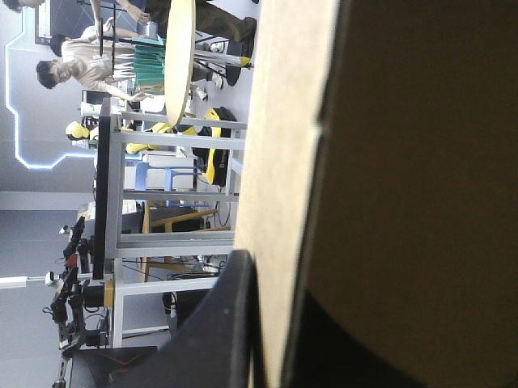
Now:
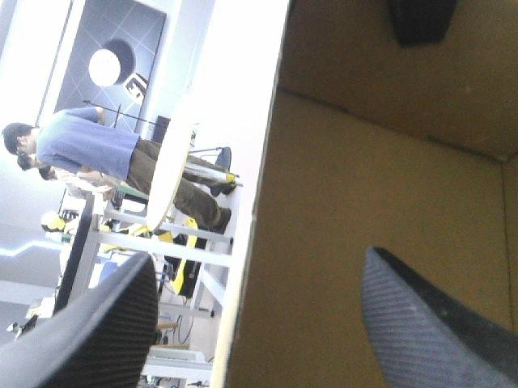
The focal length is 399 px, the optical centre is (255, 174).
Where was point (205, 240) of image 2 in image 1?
[229, 129]
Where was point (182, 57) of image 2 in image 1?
out of view
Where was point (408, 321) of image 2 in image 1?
on the gripper
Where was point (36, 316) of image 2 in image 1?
[82, 218]
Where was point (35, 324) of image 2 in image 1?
[84, 225]
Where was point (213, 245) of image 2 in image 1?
[238, 133]
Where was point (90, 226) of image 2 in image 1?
[110, 127]
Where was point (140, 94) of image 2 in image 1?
out of view
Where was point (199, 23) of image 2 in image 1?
out of view
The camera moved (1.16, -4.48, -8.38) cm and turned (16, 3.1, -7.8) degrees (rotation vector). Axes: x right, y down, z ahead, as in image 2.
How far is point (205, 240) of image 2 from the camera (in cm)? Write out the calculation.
Match in image 1: (229, 129)
Lens distortion: small
Without the rotation = (229, 129) rotated by (-16, -3.1, 7.8) degrees = (206, 236)
Shift in y = 236 - 240 = -4 px, too small to triangulate
Depth by eye ~ 344.9 cm
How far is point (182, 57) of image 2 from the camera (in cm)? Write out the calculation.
Match in image 1: out of view, so can't triangulate
Depth by eye ~ 622.3 cm
